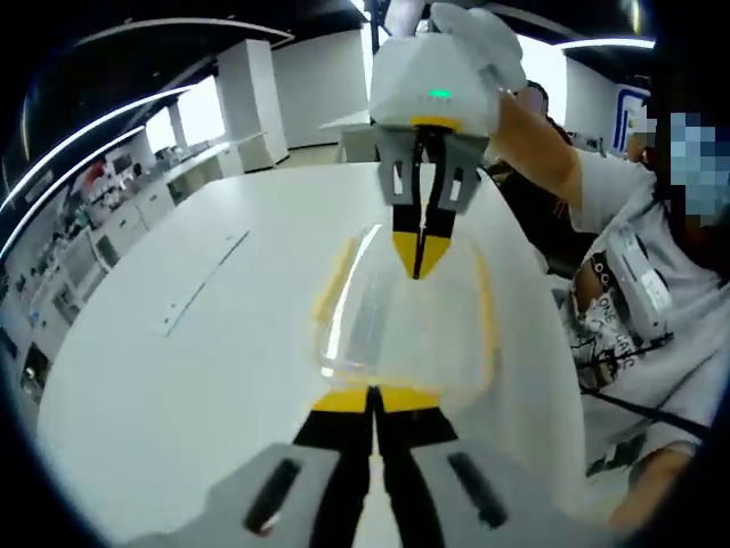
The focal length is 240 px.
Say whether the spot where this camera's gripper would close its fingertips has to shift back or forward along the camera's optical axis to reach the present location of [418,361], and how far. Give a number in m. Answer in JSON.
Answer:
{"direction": "forward", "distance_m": 0.106}

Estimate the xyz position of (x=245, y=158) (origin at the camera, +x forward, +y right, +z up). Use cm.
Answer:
(338.0, -212.6, 197.4)

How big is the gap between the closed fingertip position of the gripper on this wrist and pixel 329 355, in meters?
0.13

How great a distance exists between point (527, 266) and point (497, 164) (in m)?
1.09

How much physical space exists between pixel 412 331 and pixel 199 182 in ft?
10.64

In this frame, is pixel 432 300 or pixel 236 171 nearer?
pixel 432 300

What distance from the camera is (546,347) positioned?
0.22 metres

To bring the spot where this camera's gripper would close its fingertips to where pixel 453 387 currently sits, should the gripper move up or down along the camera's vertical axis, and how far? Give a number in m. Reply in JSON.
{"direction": "down", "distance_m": 0.059}

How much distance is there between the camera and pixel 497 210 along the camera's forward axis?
45.8 centimetres

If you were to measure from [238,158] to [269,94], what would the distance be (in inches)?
67.72

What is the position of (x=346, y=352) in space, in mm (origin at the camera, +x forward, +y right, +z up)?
(245, -25, -83)

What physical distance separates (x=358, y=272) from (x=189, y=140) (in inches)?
248.03

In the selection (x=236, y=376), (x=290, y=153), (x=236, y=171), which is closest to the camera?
(x=236, y=376)

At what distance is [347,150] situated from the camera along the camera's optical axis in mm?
2374

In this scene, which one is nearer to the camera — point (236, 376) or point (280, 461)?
point (280, 461)

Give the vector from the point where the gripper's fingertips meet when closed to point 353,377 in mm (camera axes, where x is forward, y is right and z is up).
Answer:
(98, -14, -52)

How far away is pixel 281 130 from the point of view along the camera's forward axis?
3545mm

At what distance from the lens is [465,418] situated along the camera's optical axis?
17.7cm

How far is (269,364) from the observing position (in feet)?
0.77

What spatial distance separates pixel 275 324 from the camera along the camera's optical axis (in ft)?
0.91

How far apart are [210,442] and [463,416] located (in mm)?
253

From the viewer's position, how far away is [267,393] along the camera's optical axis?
0.21 m

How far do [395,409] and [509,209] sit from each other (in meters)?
0.53

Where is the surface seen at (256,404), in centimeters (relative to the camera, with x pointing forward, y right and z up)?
(19.8, -11.6, -13.3)

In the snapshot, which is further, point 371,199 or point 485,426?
point 371,199

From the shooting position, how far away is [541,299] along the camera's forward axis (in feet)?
0.88

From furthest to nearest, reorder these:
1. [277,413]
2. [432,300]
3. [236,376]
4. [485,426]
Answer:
[432,300]
[236,376]
[277,413]
[485,426]
